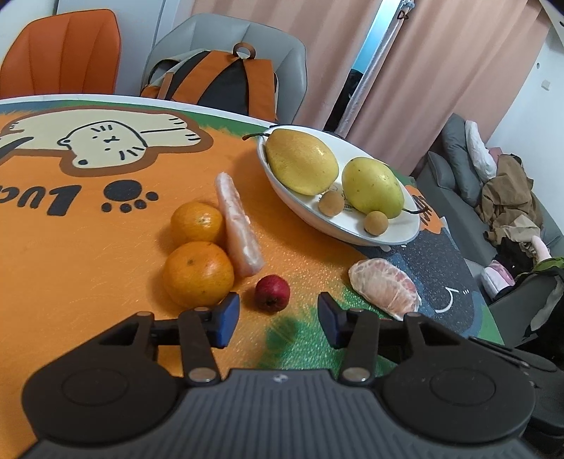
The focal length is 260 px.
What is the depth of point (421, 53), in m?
1.15
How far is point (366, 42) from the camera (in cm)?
122.5
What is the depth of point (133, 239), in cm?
17.9
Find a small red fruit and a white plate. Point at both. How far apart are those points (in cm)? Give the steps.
Small red fruit: at (271, 290), depth ≈ 16.9 cm
White plate: at (408, 227), depth ≈ 27.0 cm
Offset across the image ≈ 15.7 cm
Depth offset = 27.0 − 16.9 = 10.1 cm
Distance = √(offset across the image² + depth offset²) = √(15.7² + 10.1²) = 18.7 cm
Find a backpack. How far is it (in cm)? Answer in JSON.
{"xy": [214, 78], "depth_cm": 55.2}
